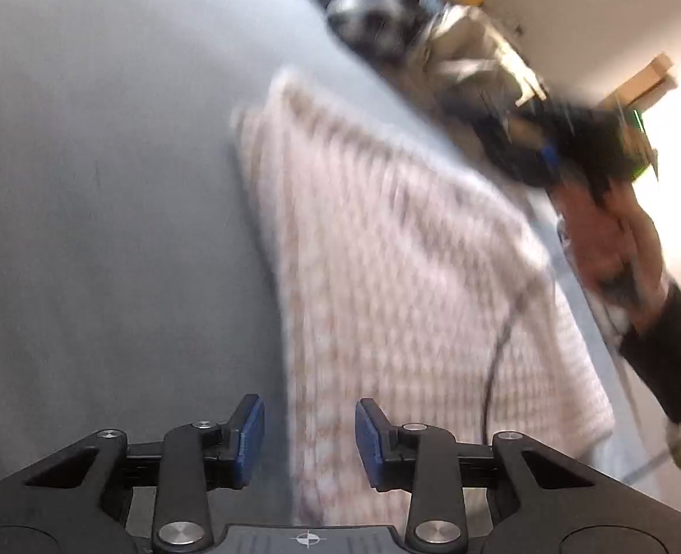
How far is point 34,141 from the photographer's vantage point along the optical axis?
0.529 ft

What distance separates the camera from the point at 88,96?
0.196m

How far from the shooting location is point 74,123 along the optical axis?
0.599 feet

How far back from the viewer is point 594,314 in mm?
789

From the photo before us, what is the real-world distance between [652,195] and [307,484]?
208.4 centimetres

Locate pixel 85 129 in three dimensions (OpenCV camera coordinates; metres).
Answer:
(-0.129, -0.078, 0.186)

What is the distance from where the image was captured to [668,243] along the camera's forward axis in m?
1.532

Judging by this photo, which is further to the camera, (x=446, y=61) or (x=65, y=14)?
(x=446, y=61)

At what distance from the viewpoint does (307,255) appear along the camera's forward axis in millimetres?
216

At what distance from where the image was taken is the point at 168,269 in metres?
0.188

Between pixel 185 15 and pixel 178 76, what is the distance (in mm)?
99

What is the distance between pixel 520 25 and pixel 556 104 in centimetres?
223.0

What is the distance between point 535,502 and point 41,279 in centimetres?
17.4

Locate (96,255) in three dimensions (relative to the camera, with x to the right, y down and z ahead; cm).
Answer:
(-10.3, -1.1, 16.3)

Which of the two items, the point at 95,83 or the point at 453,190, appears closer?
the point at 95,83

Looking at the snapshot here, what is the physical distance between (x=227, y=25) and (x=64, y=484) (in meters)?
0.388

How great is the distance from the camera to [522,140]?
296 mm

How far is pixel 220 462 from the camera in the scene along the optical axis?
0.285ft

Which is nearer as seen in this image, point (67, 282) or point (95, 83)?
point (67, 282)

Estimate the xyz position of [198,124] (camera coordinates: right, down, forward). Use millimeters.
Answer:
(-87, -96, 248)

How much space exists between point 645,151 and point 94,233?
0.363 meters

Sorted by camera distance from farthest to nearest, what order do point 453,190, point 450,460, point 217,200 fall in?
1. point 453,190
2. point 217,200
3. point 450,460

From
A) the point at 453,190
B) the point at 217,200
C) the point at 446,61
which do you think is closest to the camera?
the point at 217,200
